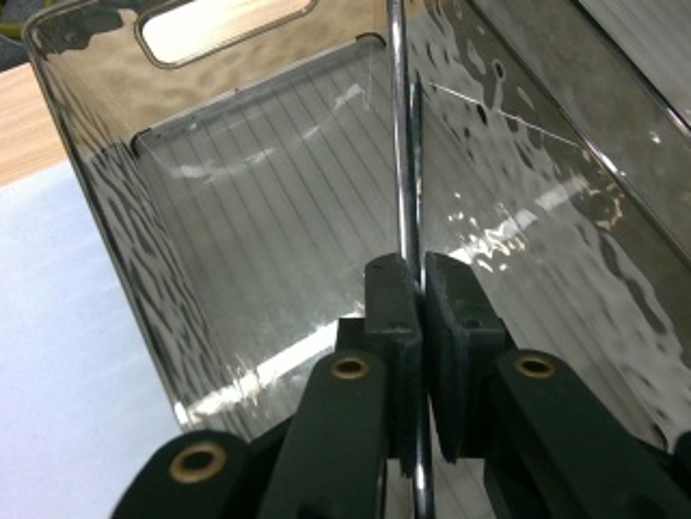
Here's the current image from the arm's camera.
Input: Not the pixel distance, the real one: how far is the point at (x=193, y=206) from the point at (x=42, y=334), in cm? A rough figure will do.
Output: About 9 cm.
Input: Relative to the point at (x=432, y=241), how far back does the point at (x=689, y=50) sit, in cm? A rough figure will do.
Output: About 3 cm.
Input: What's the distance between the point at (x=480, y=238) and the smoky bin at (x=242, y=217), in cm? A rough figure will do.
Output: About 11 cm.
